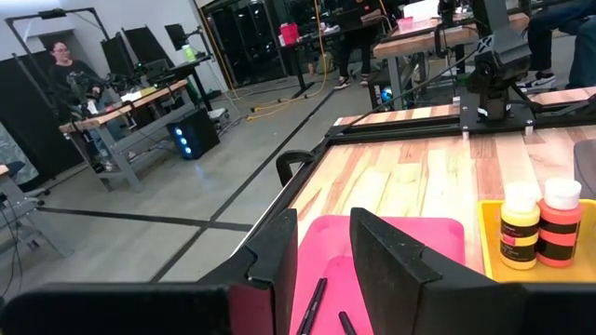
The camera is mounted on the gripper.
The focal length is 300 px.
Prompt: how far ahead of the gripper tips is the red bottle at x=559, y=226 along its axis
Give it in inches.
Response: 6.6 inches

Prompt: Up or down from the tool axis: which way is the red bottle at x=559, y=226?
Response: down

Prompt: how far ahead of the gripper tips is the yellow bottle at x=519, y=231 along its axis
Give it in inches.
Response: 6.9 inches

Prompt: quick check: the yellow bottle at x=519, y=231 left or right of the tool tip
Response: right

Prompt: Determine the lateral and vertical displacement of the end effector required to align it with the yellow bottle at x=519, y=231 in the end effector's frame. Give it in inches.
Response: 8.6 inches right / 4.4 inches down

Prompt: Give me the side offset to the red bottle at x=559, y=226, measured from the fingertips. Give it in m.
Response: 0.251 metres right

